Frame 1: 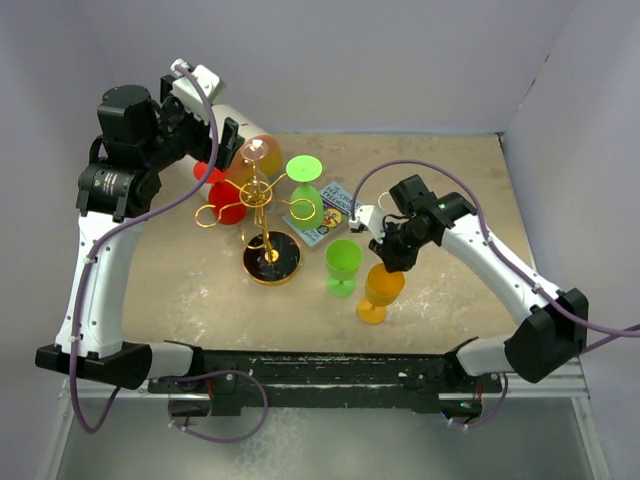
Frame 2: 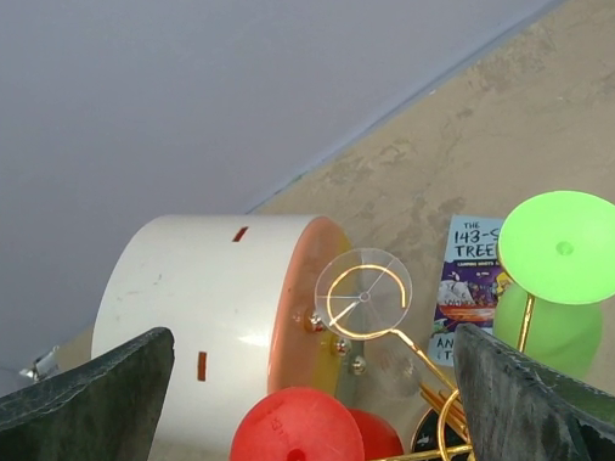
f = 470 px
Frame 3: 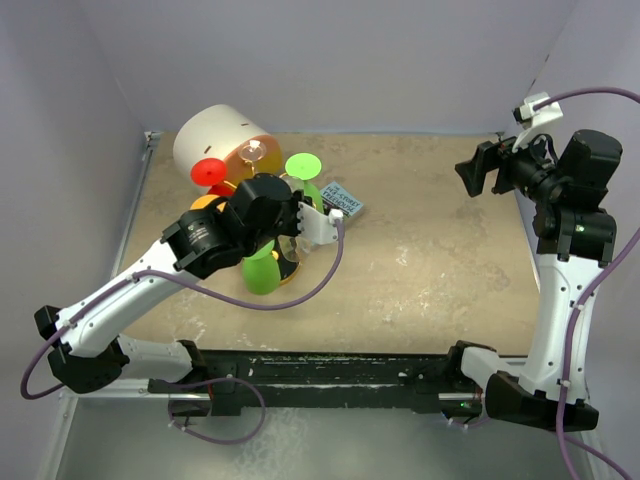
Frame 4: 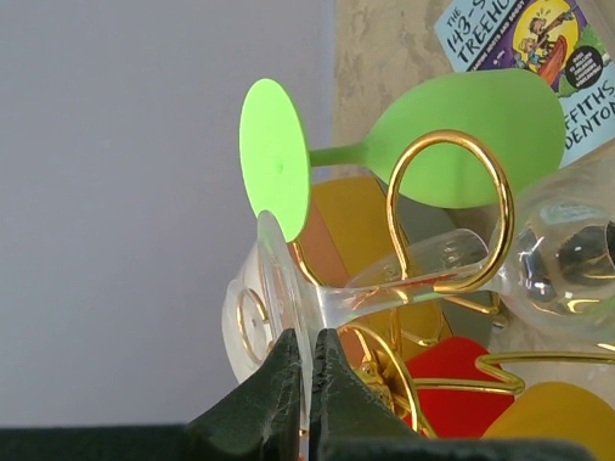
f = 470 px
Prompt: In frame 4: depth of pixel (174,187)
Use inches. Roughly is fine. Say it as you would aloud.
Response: twenty-five inches

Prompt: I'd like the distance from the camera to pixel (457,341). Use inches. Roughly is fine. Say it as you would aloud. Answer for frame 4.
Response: fourteen inches

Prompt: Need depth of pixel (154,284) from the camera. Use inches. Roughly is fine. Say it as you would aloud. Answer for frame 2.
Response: sixteen inches

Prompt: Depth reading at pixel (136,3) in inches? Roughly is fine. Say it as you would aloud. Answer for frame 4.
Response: twenty-two inches

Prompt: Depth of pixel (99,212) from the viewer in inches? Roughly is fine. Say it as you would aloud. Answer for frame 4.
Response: twenty-four inches

